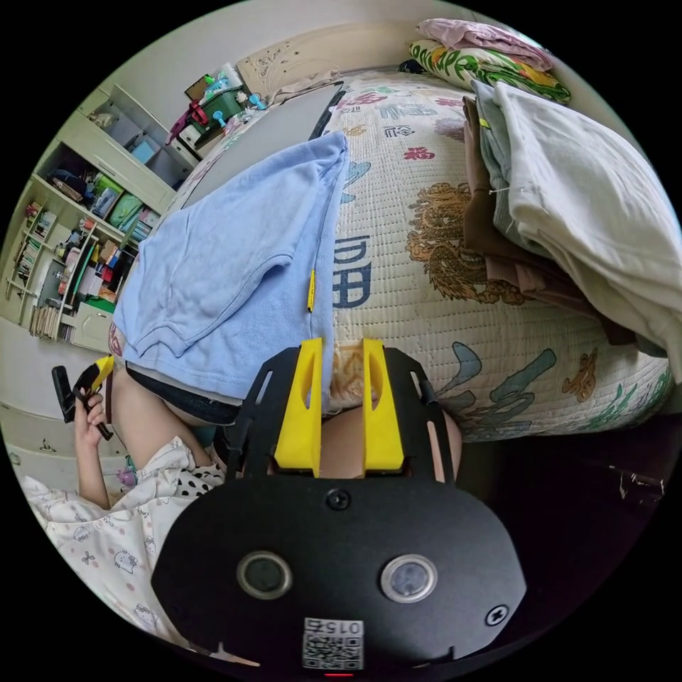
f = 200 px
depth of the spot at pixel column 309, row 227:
21.4 centimetres
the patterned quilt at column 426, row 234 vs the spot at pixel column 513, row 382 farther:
The patterned quilt at column 426, row 234
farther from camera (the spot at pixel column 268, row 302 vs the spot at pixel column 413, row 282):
The spot at pixel column 268, row 302
